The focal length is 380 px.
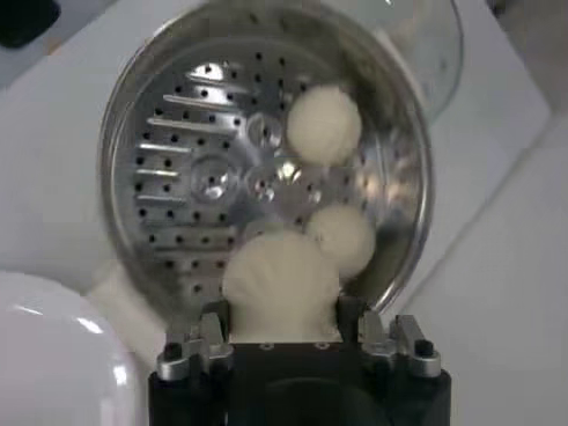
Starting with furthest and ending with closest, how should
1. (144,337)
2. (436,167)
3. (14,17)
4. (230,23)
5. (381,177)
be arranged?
(14,17)
(436,167)
(381,177)
(230,23)
(144,337)

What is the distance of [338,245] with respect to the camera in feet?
1.181

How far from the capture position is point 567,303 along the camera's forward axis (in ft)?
1.629

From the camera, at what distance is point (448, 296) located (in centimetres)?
57.8

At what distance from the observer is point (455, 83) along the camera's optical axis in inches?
25.29

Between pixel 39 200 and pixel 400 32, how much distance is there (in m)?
0.543

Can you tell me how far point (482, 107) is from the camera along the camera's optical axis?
0.670 meters

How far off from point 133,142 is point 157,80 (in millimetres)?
61

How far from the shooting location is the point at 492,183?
2.232 feet

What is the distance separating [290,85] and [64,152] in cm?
28.6

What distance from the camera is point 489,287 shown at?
0.542 metres

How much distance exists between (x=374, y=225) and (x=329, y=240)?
6.7 centimetres

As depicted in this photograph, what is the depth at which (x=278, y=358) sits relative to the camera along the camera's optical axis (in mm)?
154

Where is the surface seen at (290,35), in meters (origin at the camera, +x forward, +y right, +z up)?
(0.370, 0.006, 0.171)

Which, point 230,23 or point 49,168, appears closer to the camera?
point 230,23

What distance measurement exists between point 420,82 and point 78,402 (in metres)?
0.662

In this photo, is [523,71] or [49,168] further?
[523,71]

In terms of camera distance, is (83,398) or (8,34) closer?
(83,398)

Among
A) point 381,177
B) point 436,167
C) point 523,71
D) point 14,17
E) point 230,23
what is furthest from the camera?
point 14,17

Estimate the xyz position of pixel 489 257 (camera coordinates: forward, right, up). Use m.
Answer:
(0.579, 0.307, -0.067)

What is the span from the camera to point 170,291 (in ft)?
1.155

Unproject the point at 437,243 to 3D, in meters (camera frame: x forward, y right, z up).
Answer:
(0.638, 0.253, -0.051)

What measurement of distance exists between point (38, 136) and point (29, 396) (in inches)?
12.07
